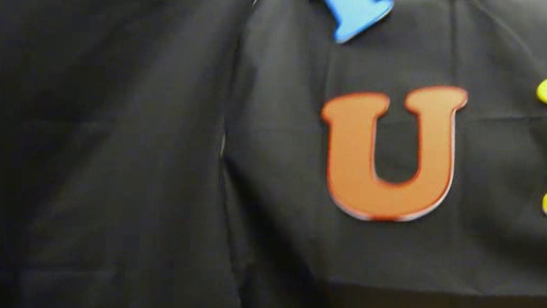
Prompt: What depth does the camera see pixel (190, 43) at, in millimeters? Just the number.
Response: 885

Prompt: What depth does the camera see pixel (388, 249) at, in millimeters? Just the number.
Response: 623

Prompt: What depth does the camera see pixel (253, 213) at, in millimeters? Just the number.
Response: 858

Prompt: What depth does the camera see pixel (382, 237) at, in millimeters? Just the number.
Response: 639

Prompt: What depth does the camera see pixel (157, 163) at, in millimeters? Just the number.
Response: 790

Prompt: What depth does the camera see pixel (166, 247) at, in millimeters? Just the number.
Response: 762

